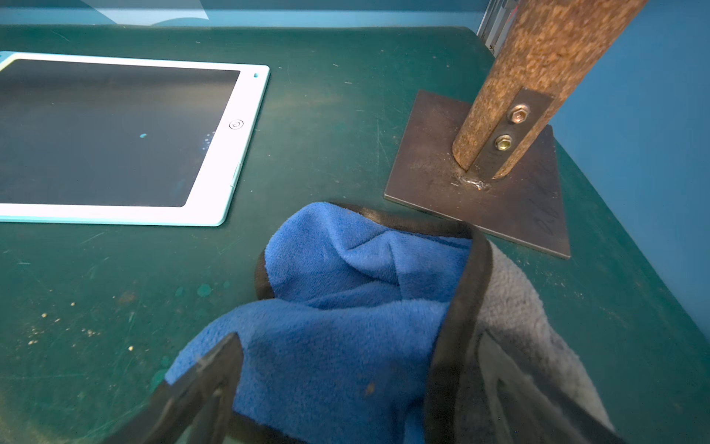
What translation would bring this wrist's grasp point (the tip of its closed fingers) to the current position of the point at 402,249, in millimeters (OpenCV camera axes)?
(27, -28, 50)

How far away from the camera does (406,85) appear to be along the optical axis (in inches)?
11.58

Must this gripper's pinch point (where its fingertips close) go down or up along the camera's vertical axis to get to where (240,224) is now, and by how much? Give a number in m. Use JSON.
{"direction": "up", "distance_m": 0.040}

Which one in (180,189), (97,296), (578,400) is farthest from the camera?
(180,189)

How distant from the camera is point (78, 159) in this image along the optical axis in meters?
0.20

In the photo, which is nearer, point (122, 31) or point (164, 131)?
point (164, 131)

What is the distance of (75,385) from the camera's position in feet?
0.42

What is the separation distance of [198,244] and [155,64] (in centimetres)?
22.8

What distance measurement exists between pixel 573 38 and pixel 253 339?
0.19 meters

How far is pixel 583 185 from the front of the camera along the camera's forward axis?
0.23 m

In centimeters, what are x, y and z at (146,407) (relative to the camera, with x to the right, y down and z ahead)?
(-5.3, 4.7, 6.4)

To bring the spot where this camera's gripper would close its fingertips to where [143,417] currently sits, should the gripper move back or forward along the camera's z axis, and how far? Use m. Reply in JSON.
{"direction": "back", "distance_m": 0.035}

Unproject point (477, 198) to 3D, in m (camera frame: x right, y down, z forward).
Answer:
(0.103, -0.007, 0.210)

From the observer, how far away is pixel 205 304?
154 millimetres

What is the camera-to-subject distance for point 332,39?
0.34 meters

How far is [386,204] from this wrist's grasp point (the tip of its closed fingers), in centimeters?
12.3

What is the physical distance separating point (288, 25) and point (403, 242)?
0.33 m

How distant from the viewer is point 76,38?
0.29 meters

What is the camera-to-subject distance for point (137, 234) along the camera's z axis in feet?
0.57

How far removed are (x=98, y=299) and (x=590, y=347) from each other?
307 mm

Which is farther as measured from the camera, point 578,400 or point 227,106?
point 227,106

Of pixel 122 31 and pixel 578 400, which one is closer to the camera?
pixel 578 400

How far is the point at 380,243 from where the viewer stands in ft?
0.51

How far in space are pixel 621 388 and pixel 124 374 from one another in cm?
28.2

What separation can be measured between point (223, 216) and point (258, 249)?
0.122 feet

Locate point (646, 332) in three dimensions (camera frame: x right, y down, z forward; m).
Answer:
(0.195, 0.078, 0.167)

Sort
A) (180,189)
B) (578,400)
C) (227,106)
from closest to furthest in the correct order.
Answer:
(578,400) → (180,189) → (227,106)
